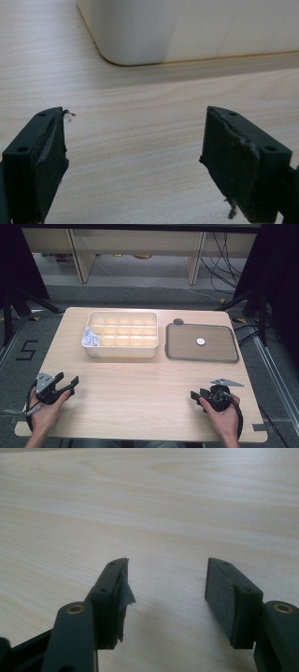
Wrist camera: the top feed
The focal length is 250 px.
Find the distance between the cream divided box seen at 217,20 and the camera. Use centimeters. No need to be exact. 22 cm
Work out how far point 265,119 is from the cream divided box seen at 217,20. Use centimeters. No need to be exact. 9 cm
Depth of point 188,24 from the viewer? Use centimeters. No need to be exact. 21 cm
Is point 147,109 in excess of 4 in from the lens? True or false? true
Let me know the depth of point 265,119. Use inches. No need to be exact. 8 in
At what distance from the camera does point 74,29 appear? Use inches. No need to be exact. 11 in
